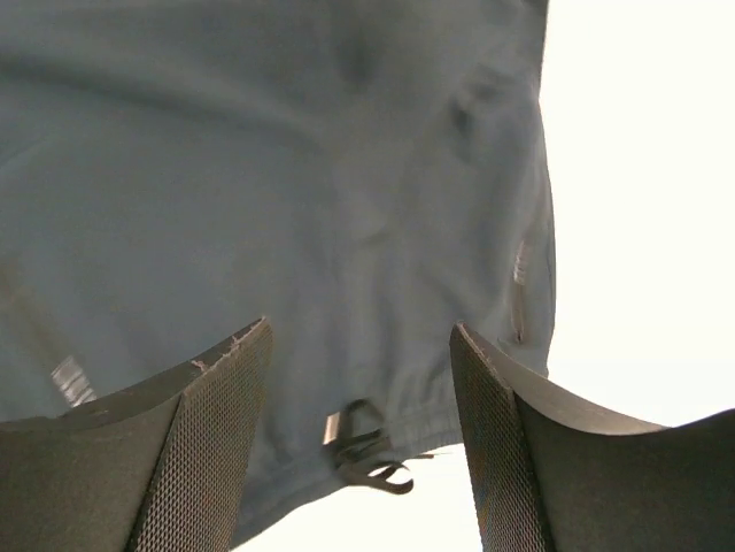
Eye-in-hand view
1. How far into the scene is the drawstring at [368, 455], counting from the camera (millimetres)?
353mm
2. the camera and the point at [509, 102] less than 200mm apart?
No
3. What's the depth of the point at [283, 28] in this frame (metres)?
0.315m
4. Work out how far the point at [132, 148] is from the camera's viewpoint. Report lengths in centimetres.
28.9cm
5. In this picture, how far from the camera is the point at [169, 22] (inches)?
11.5in
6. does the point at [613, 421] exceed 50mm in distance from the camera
Yes
